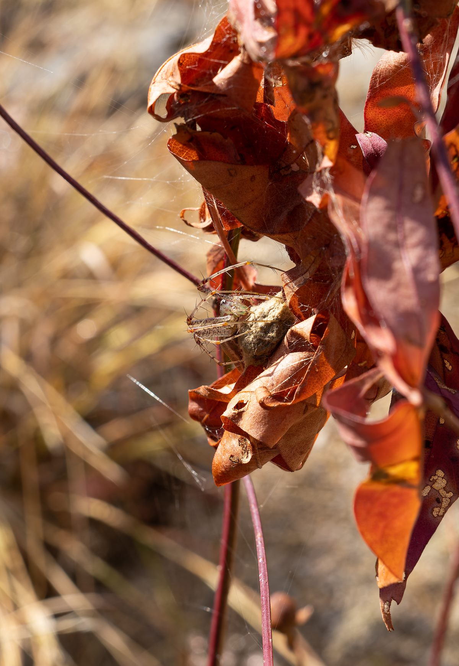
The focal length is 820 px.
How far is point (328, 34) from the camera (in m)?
0.25
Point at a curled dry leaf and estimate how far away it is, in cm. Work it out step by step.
Location: (386, 471)
Edges: (366, 373), (400, 578)
Apparent size = √((400 − 366)² + (578 − 373)²) = 208 px
True size ≈ 6.3 cm
Depth = focal length × true size ÷ apparent size = 820 × 6.3 ÷ 208 = 24.8 cm
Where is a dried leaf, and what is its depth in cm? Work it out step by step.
Location: (396, 268)
Edges: (396, 142), (404, 394)
Apparent size = √((404 − 396)² + (394 − 142)²) = 252 px
True size ≈ 7.3 cm
Depth = focal length × true size ÷ apparent size = 820 × 7.3 ÷ 252 = 23.8 cm
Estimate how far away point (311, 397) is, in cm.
30.5
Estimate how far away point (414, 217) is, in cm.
24.1
